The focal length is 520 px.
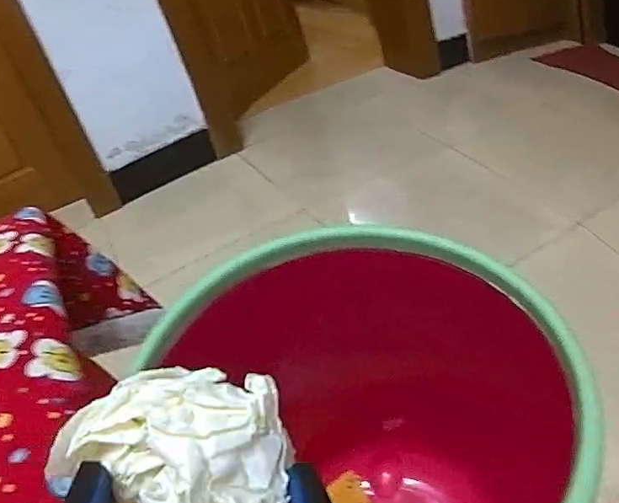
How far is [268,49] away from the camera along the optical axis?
2110 millimetres

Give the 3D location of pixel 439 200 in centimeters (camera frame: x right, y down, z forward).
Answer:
(33.4, -13.8, 129.7)

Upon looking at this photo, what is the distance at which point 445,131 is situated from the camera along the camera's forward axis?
157.7 cm

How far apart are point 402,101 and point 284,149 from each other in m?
0.489

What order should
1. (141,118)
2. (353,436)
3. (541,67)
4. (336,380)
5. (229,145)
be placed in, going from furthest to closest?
(541,67) → (229,145) → (141,118) → (353,436) → (336,380)

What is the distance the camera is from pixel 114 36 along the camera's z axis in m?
1.344

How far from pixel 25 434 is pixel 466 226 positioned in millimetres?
1115

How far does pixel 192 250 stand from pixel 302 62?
1.417 metres

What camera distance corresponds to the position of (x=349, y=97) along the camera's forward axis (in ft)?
6.288

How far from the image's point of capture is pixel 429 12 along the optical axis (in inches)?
71.95

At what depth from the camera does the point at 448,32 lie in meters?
1.914

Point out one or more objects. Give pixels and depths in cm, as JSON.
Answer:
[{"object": "crumpled white paper ball", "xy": [189, 478], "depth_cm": 9.5}]

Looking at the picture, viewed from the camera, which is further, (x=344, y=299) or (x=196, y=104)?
(x=196, y=104)

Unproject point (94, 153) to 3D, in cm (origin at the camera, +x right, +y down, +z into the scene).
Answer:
(-64.1, -32.0, 147.7)

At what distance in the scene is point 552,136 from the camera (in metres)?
1.465

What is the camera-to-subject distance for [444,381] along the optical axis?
0.344m

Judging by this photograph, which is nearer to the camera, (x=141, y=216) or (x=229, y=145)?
(x=141, y=216)

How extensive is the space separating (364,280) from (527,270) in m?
0.841
